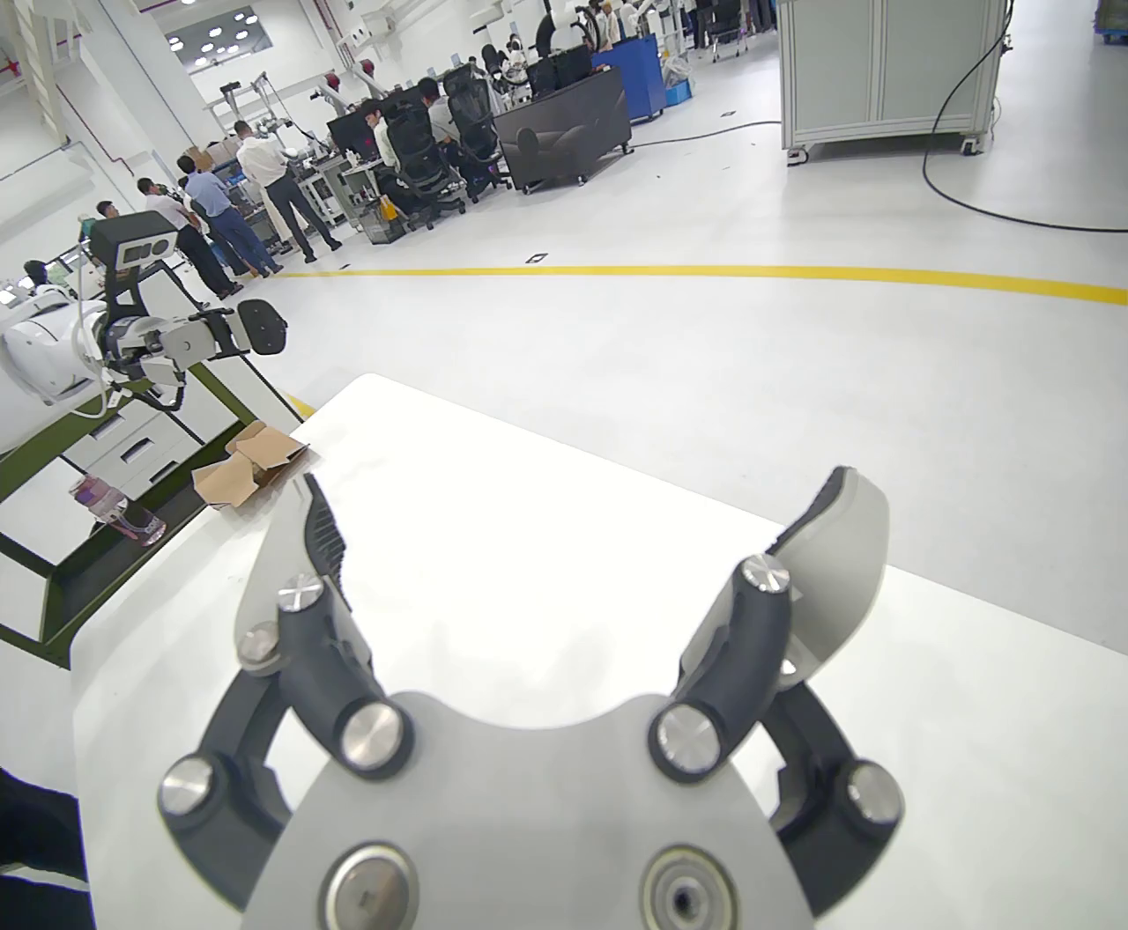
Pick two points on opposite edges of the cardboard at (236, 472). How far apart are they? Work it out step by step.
True span ≈ 13.7 cm
Edge pixels: (204, 500), (284, 433)
Span in pixels = √((284 − 204)² + (500 − 433)²) = 104 px
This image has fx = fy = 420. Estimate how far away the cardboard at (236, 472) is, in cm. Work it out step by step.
Distance = focal length × true span ÷ span in pixels = 420 × 13.7 ÷ 104 = 55.3 cm
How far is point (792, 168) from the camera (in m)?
2.362
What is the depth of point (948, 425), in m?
0.980
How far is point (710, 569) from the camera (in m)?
0.316
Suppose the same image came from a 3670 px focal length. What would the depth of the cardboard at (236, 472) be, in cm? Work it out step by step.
Distance = focal length × true span ÷ span in pixels = 3670 × 13.7 ÷ 104 = 483.5 cm
